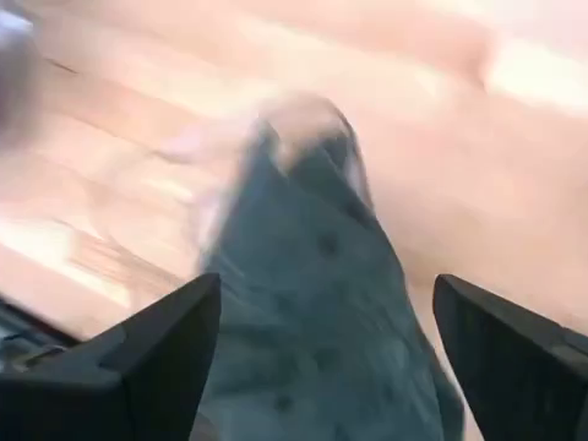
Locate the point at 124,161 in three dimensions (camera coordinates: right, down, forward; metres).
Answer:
(-0.157, -0.055, 0.367)

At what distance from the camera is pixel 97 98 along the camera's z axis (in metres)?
0.37

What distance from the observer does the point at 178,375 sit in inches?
2.89

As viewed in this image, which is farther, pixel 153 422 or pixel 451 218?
pixel 451 218

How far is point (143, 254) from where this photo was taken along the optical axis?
0.36m

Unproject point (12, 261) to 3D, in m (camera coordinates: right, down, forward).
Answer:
(-0.283, 0.041, 0.397)

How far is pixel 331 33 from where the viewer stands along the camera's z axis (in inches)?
12.75

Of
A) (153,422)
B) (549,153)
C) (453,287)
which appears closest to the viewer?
(153,422)

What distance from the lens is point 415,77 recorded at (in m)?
0.31

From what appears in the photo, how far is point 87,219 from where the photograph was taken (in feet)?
1.23

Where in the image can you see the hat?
[310,305]

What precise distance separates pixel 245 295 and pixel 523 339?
0.16m

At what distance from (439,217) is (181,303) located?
0.856 ft

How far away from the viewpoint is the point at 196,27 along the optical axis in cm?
35.1

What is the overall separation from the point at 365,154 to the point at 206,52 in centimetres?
16.8

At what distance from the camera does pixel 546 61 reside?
0.29m

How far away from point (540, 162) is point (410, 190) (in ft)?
0.31

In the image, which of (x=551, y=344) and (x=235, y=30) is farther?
(x=235, y=30)
